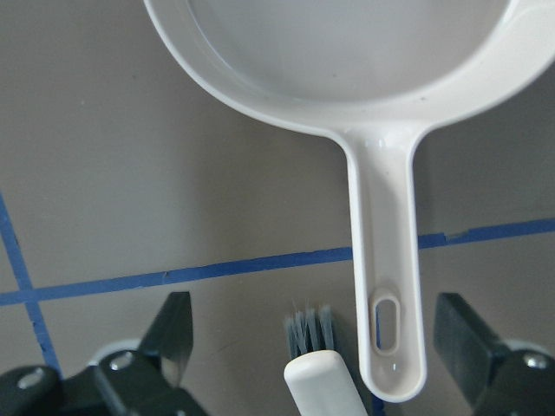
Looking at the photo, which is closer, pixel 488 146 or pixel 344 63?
pixel 344 63

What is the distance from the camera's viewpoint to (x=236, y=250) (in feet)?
0.89

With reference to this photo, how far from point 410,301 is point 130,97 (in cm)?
20.1

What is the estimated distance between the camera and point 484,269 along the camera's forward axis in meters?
0.27

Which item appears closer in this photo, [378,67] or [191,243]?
[378,67]

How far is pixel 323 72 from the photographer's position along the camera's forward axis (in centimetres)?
23.9

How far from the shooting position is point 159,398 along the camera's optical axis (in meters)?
0.08

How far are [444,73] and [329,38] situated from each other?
7.2cm

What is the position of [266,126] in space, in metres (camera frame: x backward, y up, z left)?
(-0.253, 0.051, 0.009)

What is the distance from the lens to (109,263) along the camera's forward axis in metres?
0.27

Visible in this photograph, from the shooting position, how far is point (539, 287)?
10.86 inches

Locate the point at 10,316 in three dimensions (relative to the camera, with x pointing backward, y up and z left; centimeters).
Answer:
(-27.4, -7.5, 18.5)

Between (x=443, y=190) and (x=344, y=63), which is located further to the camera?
(x=443, y=190)

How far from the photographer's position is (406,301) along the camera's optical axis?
19.3 centimetres

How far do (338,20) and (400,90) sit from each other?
5.5 centimetres

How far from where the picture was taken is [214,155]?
25.7cm

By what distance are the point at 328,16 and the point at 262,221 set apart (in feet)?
0.43

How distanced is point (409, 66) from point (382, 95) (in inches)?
0.90

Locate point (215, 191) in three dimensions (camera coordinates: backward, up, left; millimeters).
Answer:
(-262, 10, 43)

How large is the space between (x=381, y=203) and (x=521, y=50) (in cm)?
12.4

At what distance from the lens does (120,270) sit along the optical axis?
0.27 m
